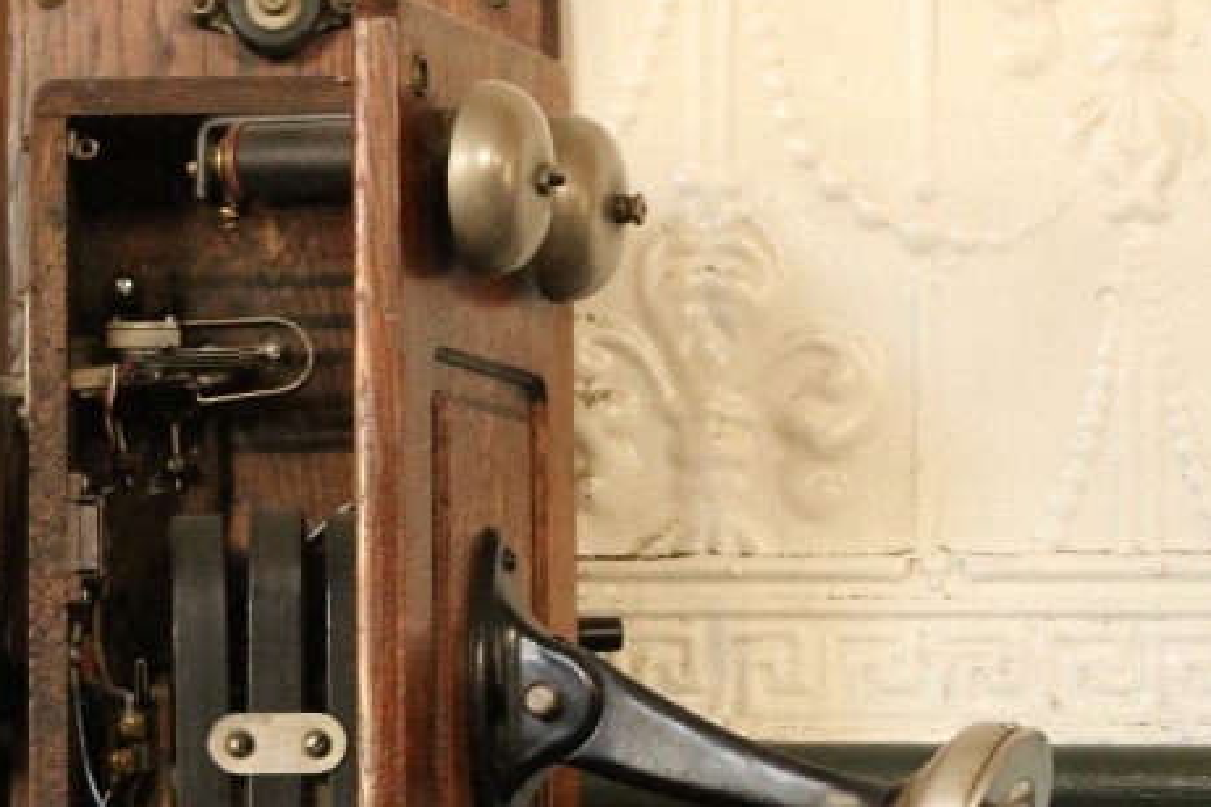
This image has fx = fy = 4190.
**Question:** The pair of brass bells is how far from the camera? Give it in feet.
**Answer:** 4.3

